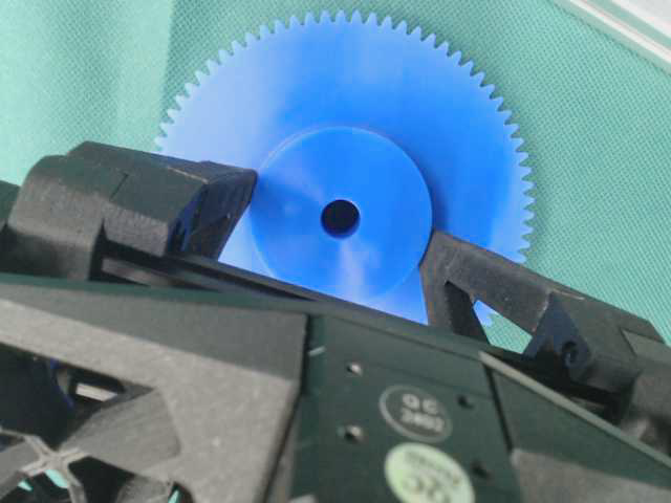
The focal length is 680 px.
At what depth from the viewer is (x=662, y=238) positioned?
184mm

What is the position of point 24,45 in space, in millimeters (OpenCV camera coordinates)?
(-89, -63, 198)

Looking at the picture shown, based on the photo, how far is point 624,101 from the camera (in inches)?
6.99

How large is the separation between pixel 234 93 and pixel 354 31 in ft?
0.110

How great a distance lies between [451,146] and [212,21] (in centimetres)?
7.4

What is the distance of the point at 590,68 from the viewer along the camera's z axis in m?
0.177

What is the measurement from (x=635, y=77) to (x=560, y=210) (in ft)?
0.127

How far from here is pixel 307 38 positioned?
6.52 inches

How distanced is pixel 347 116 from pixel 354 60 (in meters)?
0.014

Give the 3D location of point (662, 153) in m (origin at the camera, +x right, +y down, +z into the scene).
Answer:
(0.087, -0.028, 0.179)

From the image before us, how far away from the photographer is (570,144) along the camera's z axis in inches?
7.18

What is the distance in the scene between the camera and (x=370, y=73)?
16.7 centimetres

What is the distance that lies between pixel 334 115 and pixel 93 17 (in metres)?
0.080

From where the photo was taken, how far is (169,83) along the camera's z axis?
0.195 meters

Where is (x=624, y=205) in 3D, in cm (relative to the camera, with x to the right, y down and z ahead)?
(7.9, -1.5, 18.4)

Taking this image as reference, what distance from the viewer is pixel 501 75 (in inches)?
7.11

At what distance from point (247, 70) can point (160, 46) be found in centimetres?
4.0

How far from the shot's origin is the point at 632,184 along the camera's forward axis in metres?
0.182
